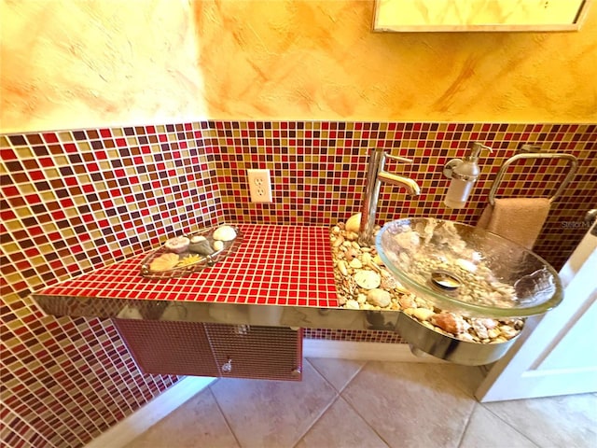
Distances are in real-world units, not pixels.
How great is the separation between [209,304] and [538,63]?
116cm

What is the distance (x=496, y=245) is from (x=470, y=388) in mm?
846

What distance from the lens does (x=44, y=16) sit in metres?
0.52

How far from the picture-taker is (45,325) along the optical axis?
694 mm

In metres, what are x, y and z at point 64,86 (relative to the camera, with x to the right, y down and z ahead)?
(-0.55, -0.32, 0.57)

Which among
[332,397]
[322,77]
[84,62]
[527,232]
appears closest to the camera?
[84,62]

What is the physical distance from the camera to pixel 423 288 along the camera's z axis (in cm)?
59

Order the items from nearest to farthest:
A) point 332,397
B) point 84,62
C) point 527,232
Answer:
point 84,62 → point 527,232 → point 332,397

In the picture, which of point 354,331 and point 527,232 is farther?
point 354,331

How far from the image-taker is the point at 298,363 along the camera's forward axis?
0.95m

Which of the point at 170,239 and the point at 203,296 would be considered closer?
the point at 203,296

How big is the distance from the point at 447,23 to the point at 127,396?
5.39 feet

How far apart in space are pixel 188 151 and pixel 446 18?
0.83 meters

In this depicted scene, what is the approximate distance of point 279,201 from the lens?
93 centimetres

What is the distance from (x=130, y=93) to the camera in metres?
0.65

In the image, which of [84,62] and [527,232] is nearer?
[84,62]

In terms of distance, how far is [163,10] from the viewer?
2.07 feet

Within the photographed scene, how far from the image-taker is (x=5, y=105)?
0.53 m

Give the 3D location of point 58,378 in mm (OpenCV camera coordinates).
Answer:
(-748, 481, 753)

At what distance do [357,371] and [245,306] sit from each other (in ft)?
3.12

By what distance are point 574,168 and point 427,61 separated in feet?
2.00

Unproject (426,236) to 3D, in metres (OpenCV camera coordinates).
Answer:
(0.46, 0.05, 0.88)

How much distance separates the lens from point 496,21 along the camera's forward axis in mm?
642
